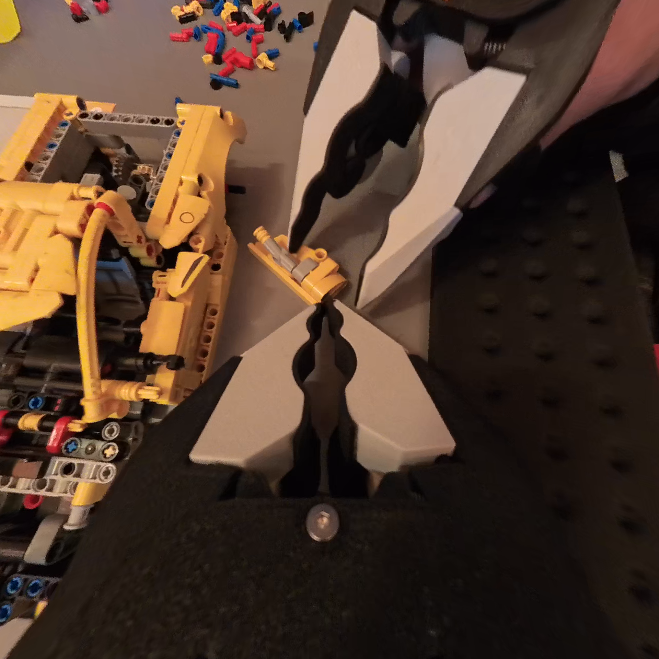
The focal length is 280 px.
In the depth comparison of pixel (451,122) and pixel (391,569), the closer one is pixel (391,569).
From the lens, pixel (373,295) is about 14.0 cm away.
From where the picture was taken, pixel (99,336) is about 12.5 cm away.
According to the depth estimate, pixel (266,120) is 21.5 cm from the camera.
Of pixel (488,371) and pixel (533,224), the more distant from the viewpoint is pixel (533,224).
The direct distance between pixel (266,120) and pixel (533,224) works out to 20.3 cm.
